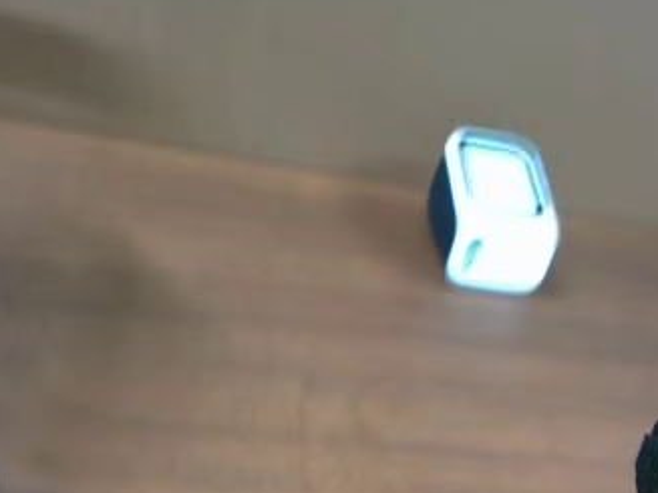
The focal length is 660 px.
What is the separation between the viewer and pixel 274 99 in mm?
617

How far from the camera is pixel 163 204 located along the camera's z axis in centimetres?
54.8

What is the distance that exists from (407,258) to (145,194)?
0.232m

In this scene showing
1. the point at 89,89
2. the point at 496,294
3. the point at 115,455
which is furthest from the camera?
the point at 89,89

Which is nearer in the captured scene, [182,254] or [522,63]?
[182,254]

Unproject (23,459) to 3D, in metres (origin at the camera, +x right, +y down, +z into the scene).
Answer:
(-0.157, 0.109, 0.334)

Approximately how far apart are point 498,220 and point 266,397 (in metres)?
0.243

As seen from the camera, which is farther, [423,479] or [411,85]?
[411,85]

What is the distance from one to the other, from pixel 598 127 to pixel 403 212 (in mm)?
219

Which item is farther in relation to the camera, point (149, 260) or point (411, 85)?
point (411, 85)

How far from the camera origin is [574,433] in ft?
1.458

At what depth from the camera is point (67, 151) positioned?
0.580 m

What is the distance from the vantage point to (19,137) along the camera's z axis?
0.580m

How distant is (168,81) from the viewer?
60.0cm

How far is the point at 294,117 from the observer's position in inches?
24.81

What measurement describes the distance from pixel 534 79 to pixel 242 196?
0.978ft

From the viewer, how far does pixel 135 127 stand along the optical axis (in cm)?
62.5

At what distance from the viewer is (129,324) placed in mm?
430

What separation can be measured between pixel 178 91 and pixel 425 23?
0.236 meters

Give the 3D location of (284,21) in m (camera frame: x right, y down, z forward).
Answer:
(-0.039, -0.200, 0.572)

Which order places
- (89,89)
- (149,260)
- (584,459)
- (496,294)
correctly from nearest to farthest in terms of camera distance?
(584,459) → (149,260) → (496,294) → (89,89)

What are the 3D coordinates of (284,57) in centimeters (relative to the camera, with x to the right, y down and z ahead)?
(-4.1, -17.4, 59.3)

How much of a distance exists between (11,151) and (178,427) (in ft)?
1.064
